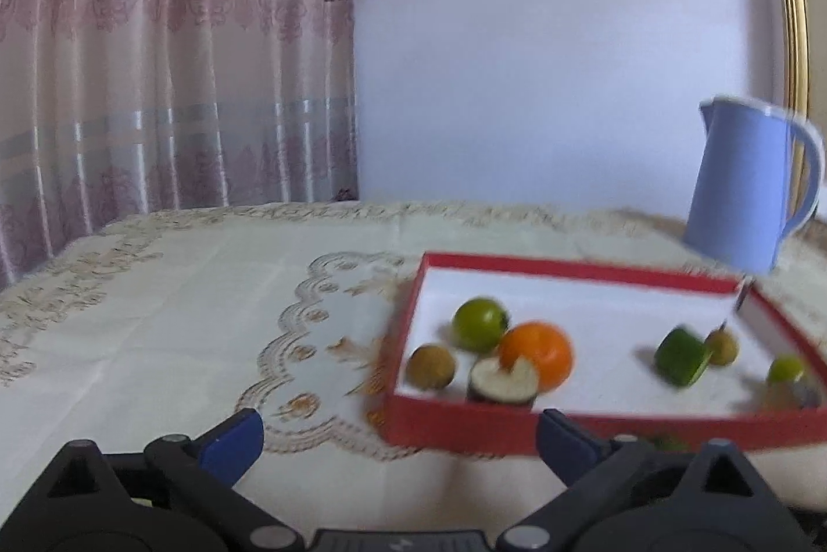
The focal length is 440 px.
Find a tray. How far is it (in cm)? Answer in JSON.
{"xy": [617, 313], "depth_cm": 32.7}
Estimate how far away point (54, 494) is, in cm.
6.3
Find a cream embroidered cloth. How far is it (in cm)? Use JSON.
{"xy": [168, 320], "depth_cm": 31.6}
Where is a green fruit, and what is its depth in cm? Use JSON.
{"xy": [478, 326], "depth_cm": 26.6}
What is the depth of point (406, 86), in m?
1.15
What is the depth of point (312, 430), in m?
0.22
